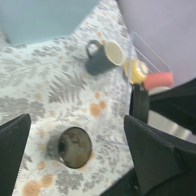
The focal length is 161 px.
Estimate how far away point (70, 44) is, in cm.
54.5
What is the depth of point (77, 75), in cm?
52.5
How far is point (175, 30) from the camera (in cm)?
66.8
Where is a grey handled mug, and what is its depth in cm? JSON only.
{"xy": [103, 57], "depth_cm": 46.8}
